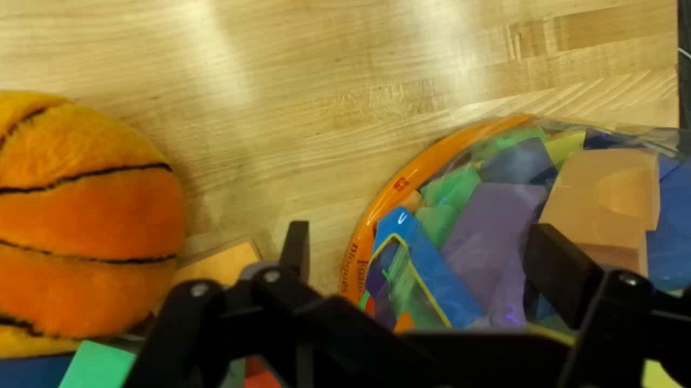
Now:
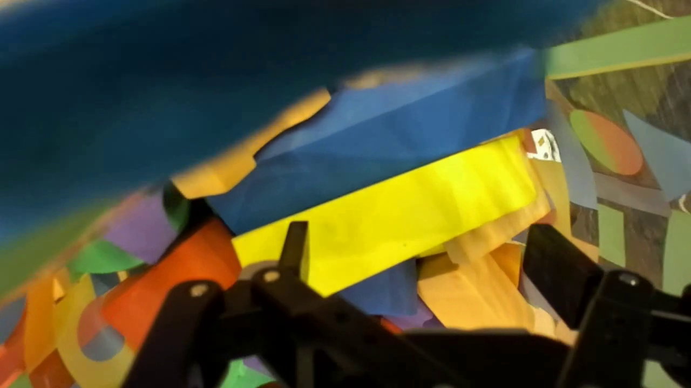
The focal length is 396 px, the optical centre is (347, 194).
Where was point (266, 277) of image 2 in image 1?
on the gripper
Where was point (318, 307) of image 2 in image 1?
on the gripper
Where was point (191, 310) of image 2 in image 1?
on the gripper
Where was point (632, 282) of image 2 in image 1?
on the gripper
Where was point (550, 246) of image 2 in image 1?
on the gripper
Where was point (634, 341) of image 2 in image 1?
on the gripper
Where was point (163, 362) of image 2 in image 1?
on the gripper
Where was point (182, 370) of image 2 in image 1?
on the gripper
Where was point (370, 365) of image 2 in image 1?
on the gripper
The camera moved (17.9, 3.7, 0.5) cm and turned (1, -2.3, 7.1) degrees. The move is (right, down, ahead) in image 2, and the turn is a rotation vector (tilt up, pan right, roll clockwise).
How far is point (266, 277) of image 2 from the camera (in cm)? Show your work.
In image 1: it moves with the camera, so can't triangulate
Depth by eye ~ 11.2 cm
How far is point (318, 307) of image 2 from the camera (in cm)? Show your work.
In image 1: it moves with the camera, so can't triangulate
Depth by eye ~ 9.2 cm
